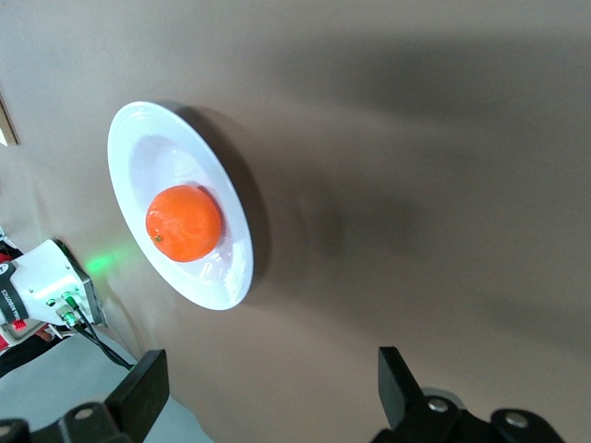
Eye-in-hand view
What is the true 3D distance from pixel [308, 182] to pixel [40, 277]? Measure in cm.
It comes to 72 centimetres.
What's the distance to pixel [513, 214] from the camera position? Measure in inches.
8 inches.
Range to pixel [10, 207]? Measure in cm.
Somewhere near 98 centimetres.
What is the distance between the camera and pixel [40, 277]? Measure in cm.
73 centimetres from the camera.
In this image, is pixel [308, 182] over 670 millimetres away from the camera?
No
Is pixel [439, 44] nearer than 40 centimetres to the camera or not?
Yes
